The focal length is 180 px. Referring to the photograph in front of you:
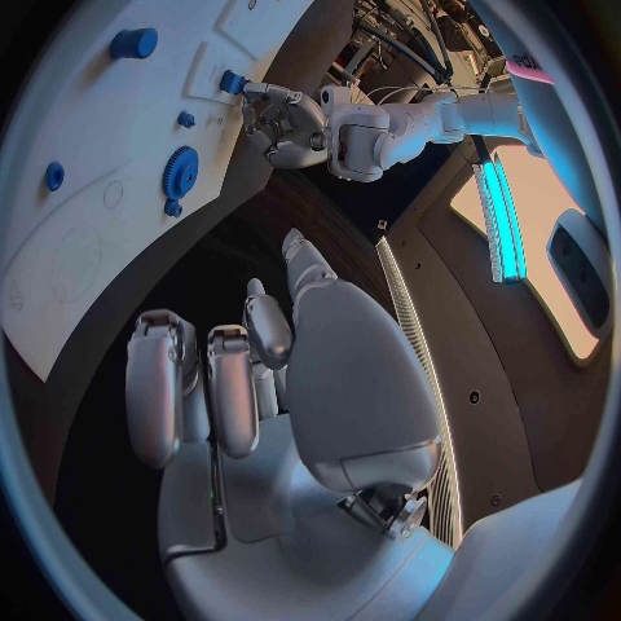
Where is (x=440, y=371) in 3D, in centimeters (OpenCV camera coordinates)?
(113.5, 41.5, 117.5)

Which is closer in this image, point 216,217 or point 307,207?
point 216,217

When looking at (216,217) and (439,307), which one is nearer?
(216,217)

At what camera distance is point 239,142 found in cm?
28.0

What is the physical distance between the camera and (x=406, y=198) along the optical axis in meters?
2.325

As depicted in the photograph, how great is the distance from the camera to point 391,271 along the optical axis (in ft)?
7.297

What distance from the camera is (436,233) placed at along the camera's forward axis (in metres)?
1.715

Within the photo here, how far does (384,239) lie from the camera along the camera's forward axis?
260.8 cm

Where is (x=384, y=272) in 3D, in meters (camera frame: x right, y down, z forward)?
(1.144, -0.439, 2.339)

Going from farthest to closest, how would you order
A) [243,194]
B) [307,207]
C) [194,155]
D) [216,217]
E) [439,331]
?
[307,207] > [439,331] > [243,194] > [216,217] > [194,155]

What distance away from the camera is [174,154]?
0.140 m

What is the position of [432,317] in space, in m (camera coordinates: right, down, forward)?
(1.239, 0.056, 1.435)

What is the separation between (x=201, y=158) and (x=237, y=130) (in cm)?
9.1

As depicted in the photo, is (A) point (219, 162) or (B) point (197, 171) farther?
(A) point (219, 162)

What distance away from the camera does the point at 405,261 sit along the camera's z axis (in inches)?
80.41

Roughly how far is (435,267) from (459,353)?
33.99 inches

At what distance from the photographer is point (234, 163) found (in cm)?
31.6

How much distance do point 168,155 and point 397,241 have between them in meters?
2.778

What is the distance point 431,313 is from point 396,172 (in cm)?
187.5

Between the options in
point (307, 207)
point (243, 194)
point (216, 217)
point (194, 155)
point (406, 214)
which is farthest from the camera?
point (406, 214)

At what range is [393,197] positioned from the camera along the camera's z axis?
2358 millimetres

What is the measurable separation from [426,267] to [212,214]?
2117mm

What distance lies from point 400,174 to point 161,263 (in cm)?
305.6
